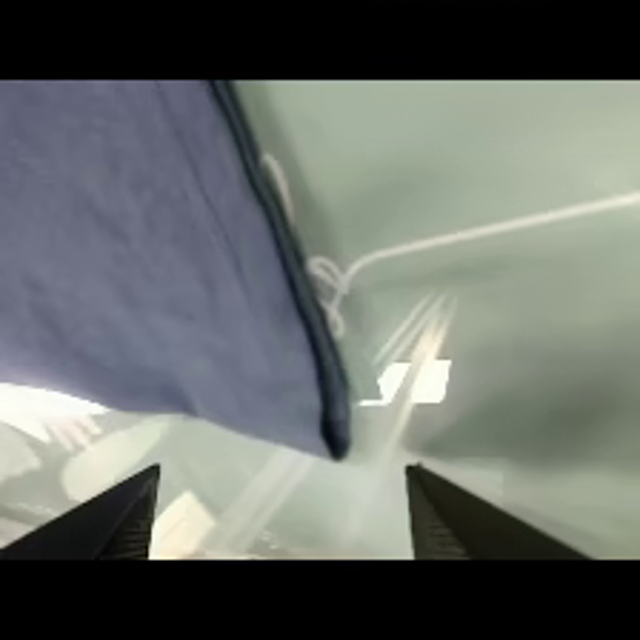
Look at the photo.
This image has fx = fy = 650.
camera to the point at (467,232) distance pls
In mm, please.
~144 mm.
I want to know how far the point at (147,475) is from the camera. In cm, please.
~18.4 cm.
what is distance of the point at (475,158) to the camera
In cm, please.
~13.2 cm.
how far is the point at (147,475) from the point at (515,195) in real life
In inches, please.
~4.7 in.
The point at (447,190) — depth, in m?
~0.140 m.
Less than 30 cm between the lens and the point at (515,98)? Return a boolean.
True
